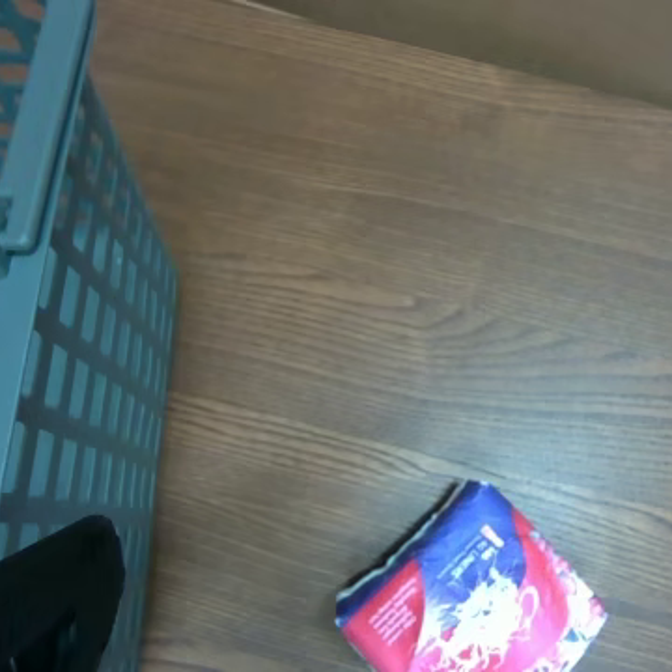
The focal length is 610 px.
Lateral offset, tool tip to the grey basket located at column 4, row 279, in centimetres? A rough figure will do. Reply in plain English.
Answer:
The lateral move that lines the hand up with the grey basket is 15 cm left.
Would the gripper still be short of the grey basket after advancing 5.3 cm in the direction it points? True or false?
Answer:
True.
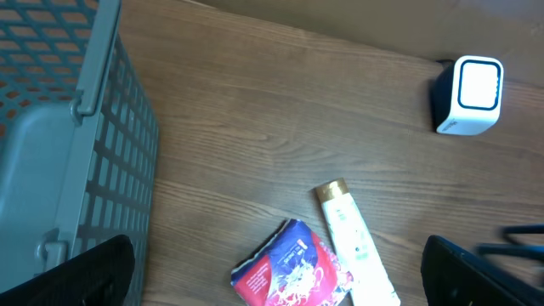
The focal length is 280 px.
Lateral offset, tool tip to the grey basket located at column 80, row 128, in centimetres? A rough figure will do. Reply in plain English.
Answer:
The lateral move that lines the hand up with the grey basket is 15 cm left.
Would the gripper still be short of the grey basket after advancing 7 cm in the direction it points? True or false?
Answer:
True.
